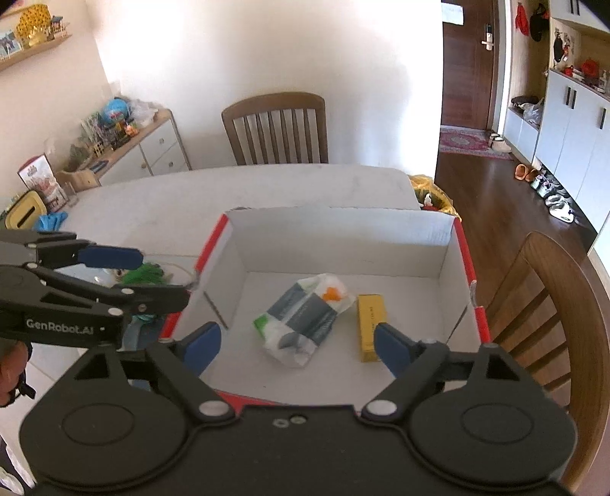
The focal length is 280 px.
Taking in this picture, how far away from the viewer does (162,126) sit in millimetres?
1133

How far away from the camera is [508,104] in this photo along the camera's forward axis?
6.056ft

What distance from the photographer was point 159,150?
1.141m

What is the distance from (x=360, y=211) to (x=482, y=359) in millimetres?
248

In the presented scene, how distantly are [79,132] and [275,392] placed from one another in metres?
1.329

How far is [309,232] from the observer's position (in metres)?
0.340

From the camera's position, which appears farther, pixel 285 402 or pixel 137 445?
pixel 285 402

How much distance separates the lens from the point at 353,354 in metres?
0.300

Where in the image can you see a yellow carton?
(371,321)

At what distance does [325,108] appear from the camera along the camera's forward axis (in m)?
1.114

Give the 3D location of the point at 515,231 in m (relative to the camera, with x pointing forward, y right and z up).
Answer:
(1.375, 1.338, 0.183)

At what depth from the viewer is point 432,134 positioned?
1110 millimetres

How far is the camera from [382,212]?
0.300 meters

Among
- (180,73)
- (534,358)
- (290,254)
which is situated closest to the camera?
(290,254)

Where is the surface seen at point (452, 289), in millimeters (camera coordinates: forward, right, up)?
(276, 167, -31)

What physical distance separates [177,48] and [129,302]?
1.357 meters

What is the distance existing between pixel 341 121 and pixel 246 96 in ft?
1.456

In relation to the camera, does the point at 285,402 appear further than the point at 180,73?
No
